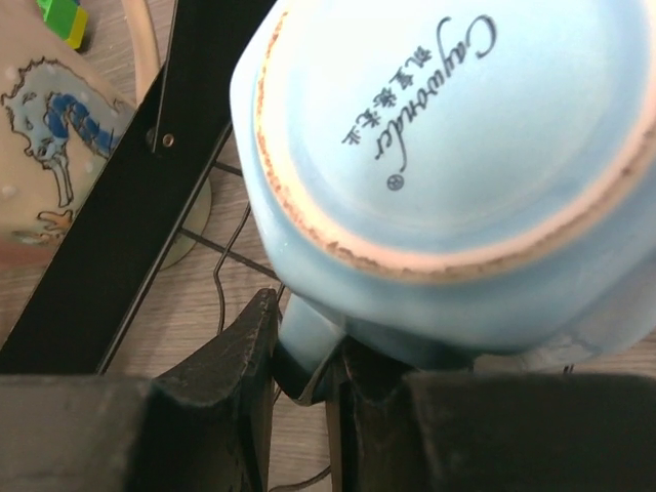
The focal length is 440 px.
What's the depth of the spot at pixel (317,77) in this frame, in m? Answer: 0.084 m.
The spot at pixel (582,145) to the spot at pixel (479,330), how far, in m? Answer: 0.032 m.
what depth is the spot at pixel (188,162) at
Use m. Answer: 0.205 m.
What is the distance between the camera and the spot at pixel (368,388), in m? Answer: 0.072 m.
